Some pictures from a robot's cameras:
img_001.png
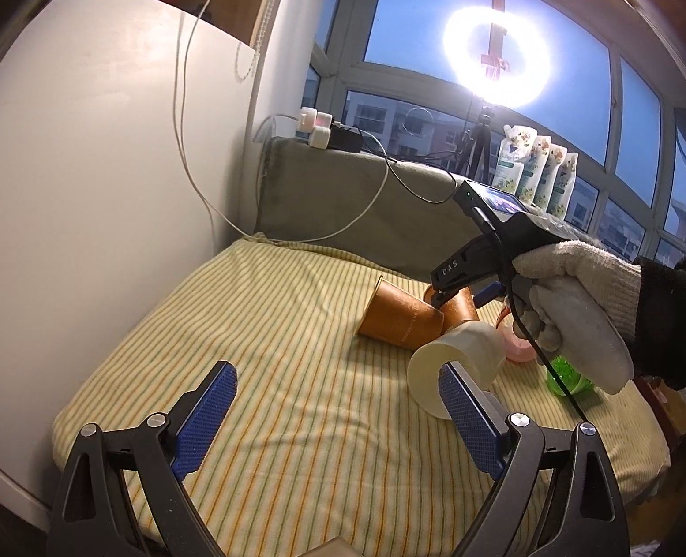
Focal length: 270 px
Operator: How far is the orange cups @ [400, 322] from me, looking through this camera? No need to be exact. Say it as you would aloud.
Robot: Eleven inches
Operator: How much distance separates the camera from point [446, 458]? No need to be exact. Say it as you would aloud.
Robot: Seven inches
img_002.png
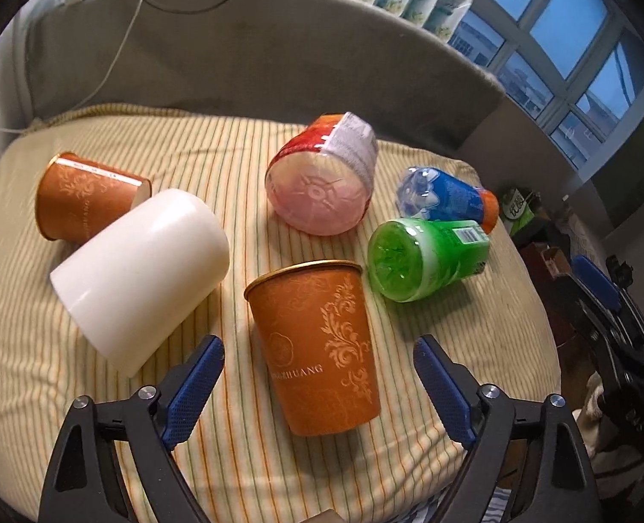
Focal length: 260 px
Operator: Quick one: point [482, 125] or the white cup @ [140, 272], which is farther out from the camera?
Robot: Point [482, 125]
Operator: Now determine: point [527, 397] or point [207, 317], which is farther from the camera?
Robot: Point [527, 397]
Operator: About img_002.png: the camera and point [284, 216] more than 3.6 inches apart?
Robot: Yes
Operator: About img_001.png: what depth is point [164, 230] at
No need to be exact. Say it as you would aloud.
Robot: Twelve inches
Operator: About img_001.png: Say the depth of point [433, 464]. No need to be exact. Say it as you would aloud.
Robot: Seven inches
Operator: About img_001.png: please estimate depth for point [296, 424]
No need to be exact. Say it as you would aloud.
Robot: Seven inches
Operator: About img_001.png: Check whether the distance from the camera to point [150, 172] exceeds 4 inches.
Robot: Yes
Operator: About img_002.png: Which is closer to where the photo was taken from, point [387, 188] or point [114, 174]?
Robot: Point [114, 174]
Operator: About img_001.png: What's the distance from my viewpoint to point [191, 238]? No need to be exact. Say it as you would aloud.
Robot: Fifteen inches
